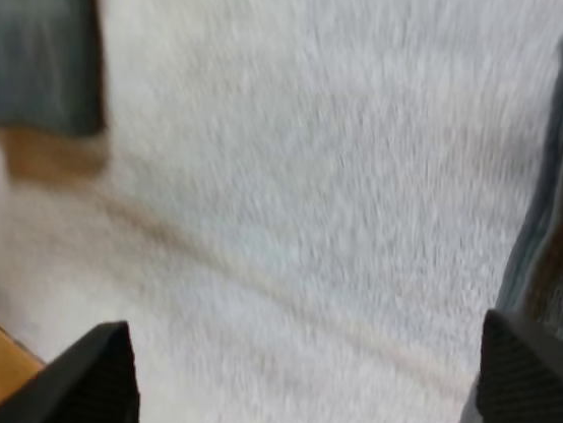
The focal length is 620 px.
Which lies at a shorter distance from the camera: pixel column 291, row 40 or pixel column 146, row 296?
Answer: pixel column 291, row 40
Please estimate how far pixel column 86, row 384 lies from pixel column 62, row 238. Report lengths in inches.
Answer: approx. 14.8 inches
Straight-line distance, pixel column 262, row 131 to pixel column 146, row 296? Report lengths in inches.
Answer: approx. 5.6 inches
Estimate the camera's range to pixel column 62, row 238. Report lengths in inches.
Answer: approx. 17.5 inches
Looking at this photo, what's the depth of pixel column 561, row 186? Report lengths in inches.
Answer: approx. 8.9 inches
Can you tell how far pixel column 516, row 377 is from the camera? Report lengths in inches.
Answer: approx. 3.9 inches
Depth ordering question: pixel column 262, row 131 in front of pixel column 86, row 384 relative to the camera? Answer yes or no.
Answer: no
